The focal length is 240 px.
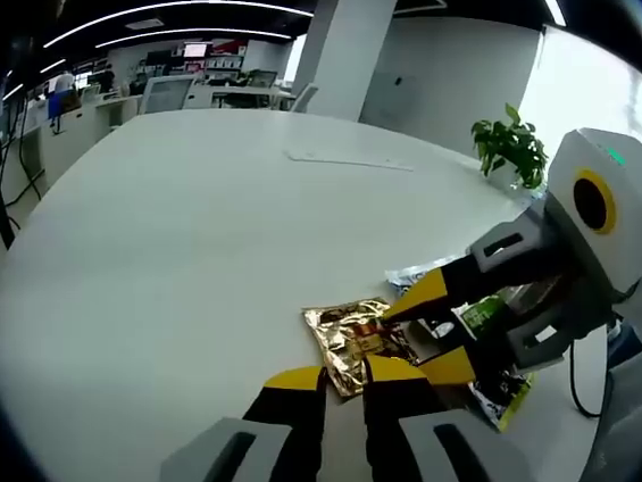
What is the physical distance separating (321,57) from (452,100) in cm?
158.0

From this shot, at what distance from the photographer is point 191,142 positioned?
383mm

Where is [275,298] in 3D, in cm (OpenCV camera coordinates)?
(-3.1, 3.9, 15.8)

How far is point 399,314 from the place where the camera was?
13.9cm

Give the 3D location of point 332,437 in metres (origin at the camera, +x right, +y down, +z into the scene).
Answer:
(0.003, 0.098, 0.091)

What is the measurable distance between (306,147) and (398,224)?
27.7 centimetres

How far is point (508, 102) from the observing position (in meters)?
1.582

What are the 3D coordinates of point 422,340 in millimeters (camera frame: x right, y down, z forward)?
(71, 70, 149)

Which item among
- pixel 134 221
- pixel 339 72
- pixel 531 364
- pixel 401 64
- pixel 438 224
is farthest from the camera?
pixel 401 64

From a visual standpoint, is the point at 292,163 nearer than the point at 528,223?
No

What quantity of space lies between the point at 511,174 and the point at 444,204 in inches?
25.11

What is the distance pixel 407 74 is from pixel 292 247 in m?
3.533

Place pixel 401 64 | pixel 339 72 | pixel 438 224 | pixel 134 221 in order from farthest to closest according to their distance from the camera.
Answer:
pixel 401 64 → pixel 339 72 → pixel 438 224 → pixel 134 221

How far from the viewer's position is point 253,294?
15.6cm

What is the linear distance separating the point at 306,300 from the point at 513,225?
146 millimetres

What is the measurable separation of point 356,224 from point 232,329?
171 millimetres

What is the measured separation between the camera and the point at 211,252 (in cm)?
17.8

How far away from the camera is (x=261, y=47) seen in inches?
166.73

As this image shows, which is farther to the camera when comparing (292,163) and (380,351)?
(292,163)

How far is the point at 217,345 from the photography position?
120 mm

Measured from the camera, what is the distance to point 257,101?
9.344 ft

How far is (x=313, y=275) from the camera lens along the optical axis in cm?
18.3

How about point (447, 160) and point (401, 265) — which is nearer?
point (401, 265)
